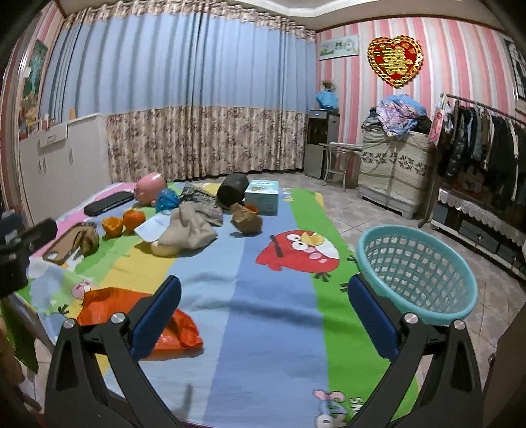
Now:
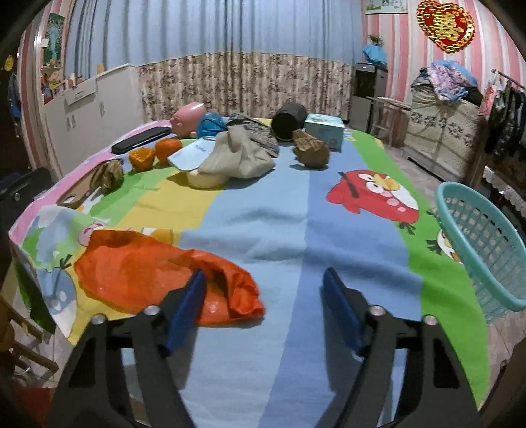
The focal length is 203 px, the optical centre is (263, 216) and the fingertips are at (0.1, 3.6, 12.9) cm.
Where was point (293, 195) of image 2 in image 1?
[229, 260]
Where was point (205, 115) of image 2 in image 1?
[162, 192]
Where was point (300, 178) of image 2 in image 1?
[236, 245]
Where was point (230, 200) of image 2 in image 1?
[181, 266]
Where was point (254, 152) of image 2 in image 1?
[200, 226]
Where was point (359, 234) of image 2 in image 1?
[276, 287]
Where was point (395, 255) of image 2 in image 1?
[305, 300]
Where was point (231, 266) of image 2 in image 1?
[179, 313]
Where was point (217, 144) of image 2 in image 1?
[172, 219]
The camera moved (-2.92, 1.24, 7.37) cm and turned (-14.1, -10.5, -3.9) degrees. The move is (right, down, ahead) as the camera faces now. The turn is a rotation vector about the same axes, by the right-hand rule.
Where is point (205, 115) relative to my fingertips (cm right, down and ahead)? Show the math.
Match in image 1: (162, 192)
Lens distortion: too large to triangulate
Depth: about 27.9 cm
Right of the camera: about -9.1 cm
Down from the camera: about -15.6 cm
From the fingertips = (right, down, depth) - fingertips = (-9.1, -15.6, 27.9) - (0.1, 3.6, 12.9) = (-9.2, -19.2, 15.0) cm
Is that point where the fingertips would close? no
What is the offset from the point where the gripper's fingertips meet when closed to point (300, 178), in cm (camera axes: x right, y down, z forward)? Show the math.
Match in image 1: (236, 245)
Lens distortion: small
Corrected for the turn = (236, 245) rotated by (14.1, 10.5, 3.9) degrees = (273, 194)
Disparity in x = 273 - 300 = -27 px
Pixels from centre = 273 - 263 = 10 px
Depth = (focal length * move right - pixels from centre * move ahead) / disparity = (203 * (-2.92) - 10 * 7.37) / (-27) = (-592.76 - 73.7) / (-27) = -666.46 / (-27) = 24.7 cm
Right of the camera = (x - centre x) * depth / focal length = (300 - 263) * 24.7 / 203 = 4.5 cm
Down from the camera = (y - centre y) * depth / focal length = (178 - 216) * 24.7 / 203 = -4.6 cm
From the fingertips = (right, down, depth) - fingertips = (4.5, -4.6, 24.7) - (0.1, 3.6, 12.9) = (4.4, -8.2, 11.8) cm
Is that point where the fingertips would close? no
